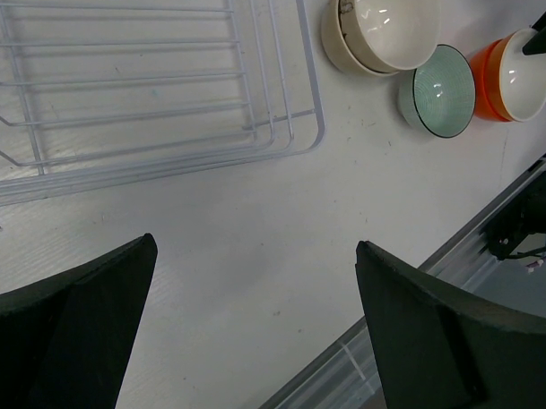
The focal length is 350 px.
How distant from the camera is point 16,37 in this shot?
0.931ft

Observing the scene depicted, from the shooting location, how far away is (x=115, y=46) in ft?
1.04

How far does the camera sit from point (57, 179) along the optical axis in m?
0.30

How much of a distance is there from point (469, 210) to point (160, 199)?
0.47 m

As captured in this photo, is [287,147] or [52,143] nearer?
[52,143]

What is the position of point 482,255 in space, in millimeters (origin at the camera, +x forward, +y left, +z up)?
(565, -338, -82)

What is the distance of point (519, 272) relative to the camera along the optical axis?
0.62 m

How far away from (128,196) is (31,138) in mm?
91

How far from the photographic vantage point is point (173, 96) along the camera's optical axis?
34.2cm

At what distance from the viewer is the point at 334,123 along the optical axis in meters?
0.43

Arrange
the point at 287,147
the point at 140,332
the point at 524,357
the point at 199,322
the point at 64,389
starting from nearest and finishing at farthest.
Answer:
the point at 524,357 < the point at 64,389 < the point at 140,332 < the point at 199,322 < the point at 287,147

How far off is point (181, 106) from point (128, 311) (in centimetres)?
26.5

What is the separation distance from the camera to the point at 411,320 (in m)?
0.09

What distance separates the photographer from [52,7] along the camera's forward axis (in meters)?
0.29

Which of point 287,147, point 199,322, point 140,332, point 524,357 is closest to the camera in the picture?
point 524,357

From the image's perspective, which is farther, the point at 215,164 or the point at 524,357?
the point at 215,164

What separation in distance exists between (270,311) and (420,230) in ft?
0.83

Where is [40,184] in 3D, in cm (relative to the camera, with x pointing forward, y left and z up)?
(29.5, 19.9, 1.7)

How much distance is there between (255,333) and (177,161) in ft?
0.68

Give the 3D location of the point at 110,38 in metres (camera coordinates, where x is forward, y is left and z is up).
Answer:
(0.314, 0.147, 0.151)

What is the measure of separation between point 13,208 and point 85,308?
25.7 cm

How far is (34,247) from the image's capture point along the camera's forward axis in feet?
0.97

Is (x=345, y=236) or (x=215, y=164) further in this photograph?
(x=345, y=236)
